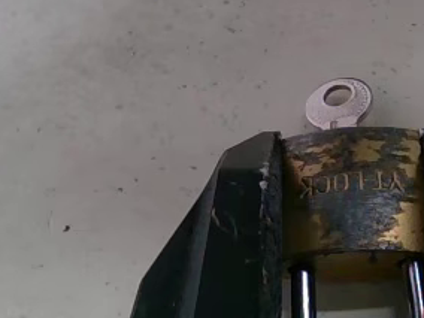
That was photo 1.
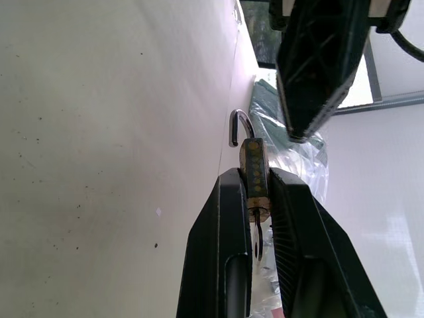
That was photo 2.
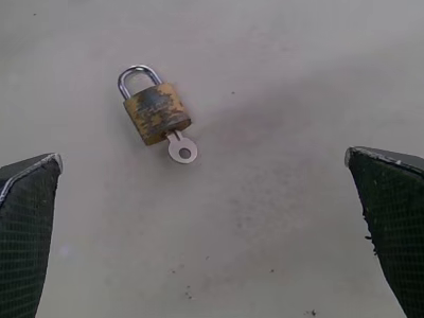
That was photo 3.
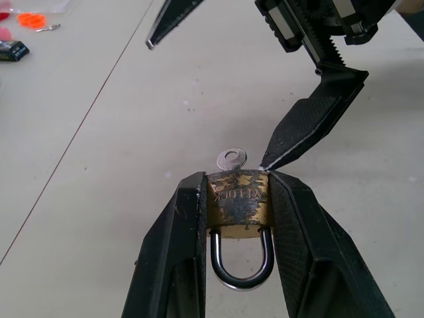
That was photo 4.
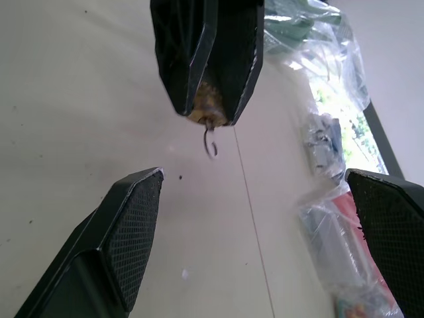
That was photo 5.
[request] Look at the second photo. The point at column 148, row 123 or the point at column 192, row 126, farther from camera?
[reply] The point at column 192, row 126
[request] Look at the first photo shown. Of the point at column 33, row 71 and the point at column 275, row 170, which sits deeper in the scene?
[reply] The point at column 33, row 71
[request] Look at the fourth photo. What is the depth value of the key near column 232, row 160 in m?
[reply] 0.107 meters
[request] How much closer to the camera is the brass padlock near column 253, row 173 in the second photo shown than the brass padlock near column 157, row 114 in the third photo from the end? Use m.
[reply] 0.093 meters
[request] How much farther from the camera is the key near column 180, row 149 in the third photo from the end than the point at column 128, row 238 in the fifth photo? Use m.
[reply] 0.121 meters
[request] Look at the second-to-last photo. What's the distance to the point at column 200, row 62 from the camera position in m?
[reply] 0.288 meters
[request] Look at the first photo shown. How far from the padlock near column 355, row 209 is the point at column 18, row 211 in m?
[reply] 0.066 meters
